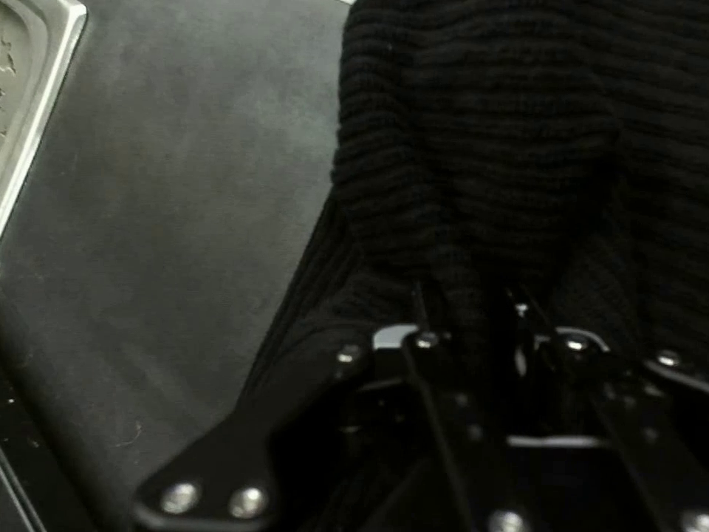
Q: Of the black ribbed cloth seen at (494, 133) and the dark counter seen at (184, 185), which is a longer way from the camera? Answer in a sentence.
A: Of the black ribbed cloth seen at (494, 133) and the dark counter seen at (184, 185), the more distant from the viewpoint is the dark counter.
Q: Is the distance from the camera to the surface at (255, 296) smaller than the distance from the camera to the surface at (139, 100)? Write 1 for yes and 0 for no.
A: 1
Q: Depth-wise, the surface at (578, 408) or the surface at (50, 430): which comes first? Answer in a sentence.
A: Comparing how far the surface at (578, 408) and the surface at (50, 430) are from the camera, the nearer is the surface at (578, 408).
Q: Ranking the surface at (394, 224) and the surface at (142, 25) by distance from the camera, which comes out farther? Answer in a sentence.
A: In terms of distance to the camera, between the surface at (394, 224) and the surface at (142, 25) the larger belongs to the surface at (142, 25).
